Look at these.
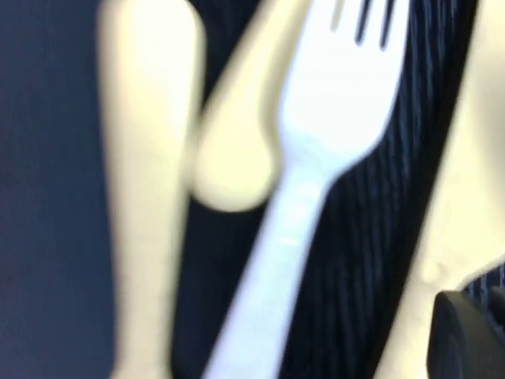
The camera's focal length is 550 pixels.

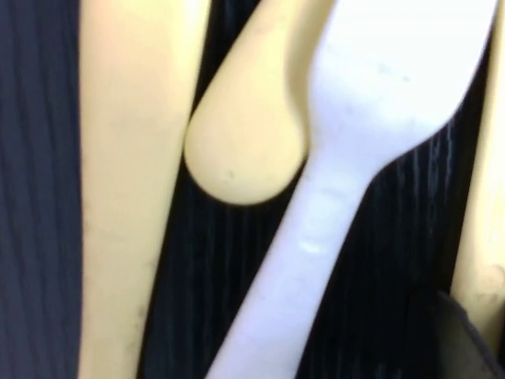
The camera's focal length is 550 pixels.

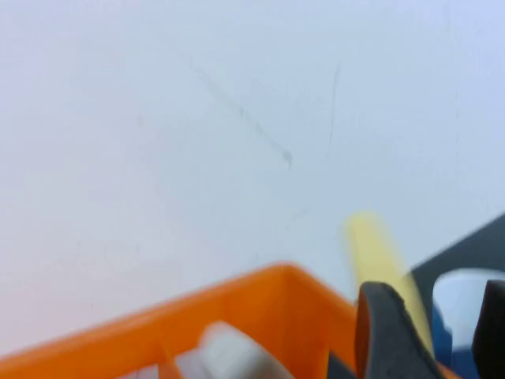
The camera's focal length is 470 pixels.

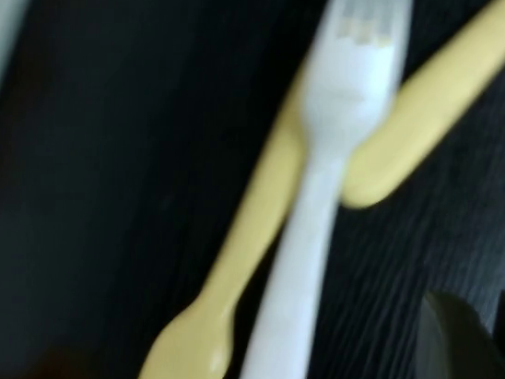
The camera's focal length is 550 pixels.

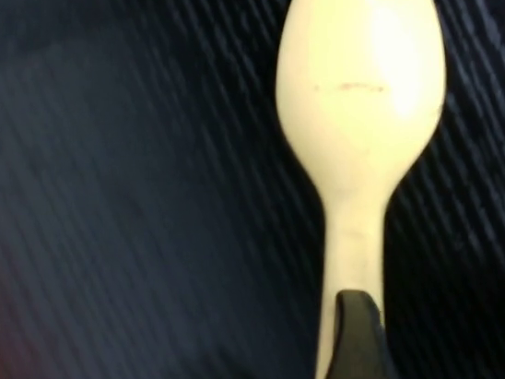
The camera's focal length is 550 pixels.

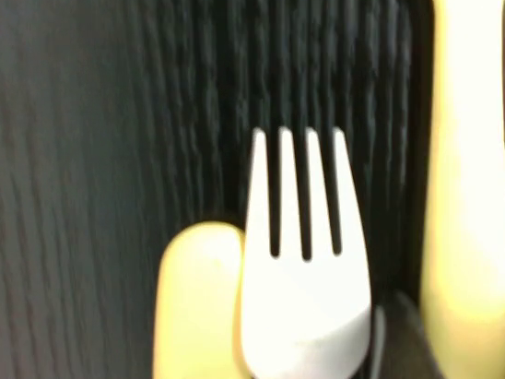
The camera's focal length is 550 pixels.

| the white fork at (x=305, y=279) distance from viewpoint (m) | 0.11 |
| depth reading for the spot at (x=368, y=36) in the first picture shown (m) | 0.15 |
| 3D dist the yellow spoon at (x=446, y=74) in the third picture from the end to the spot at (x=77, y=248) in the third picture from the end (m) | 0.14 |
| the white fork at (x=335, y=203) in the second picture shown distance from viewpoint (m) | 0.11 |
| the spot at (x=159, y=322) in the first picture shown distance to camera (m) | 0.17 |
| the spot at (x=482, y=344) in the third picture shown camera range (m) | 0.11 |
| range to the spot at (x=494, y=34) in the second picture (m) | 0.10 |
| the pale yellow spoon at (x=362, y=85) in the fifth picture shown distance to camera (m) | 0.12 |
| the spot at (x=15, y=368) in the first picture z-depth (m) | 0.18 |
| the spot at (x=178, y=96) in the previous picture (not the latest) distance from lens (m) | 0.17 |
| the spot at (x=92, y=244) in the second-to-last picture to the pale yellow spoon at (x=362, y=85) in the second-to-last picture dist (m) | 0.11 |
